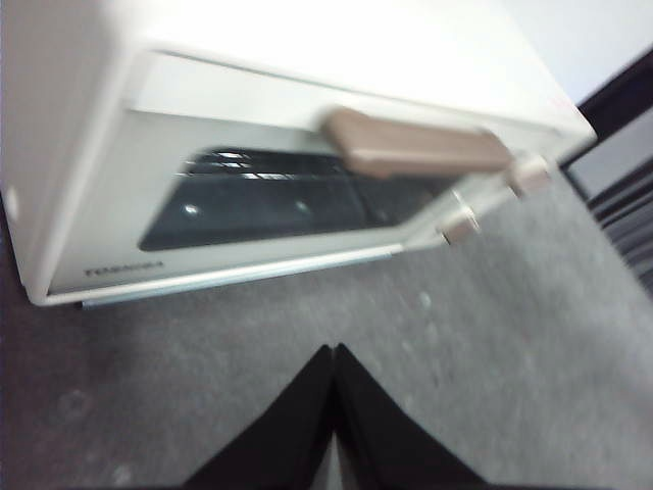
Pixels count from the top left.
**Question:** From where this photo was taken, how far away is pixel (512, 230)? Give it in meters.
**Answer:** Close to 0.676 m.

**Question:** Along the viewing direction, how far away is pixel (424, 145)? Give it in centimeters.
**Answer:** Around 21.3 cm.

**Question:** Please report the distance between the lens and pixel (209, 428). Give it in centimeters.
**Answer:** 28.4 cm.

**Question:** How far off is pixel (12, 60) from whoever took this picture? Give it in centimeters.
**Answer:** It's roughly 21.1 cm from the lens.

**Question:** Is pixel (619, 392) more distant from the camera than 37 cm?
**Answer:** Yes.

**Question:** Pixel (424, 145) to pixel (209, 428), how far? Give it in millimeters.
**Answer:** Around 209 mm.

